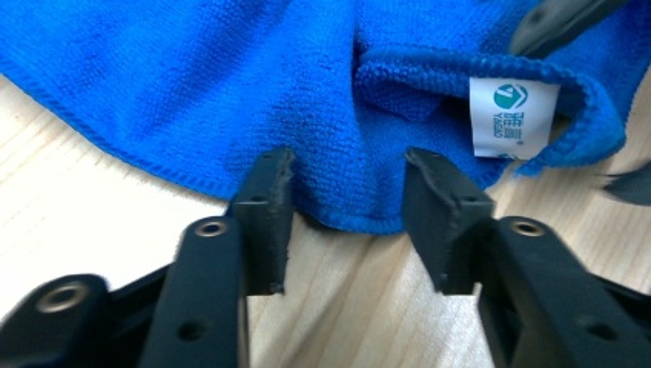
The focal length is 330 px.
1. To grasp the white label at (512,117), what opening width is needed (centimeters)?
2.5cm
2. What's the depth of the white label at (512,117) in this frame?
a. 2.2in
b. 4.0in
b.
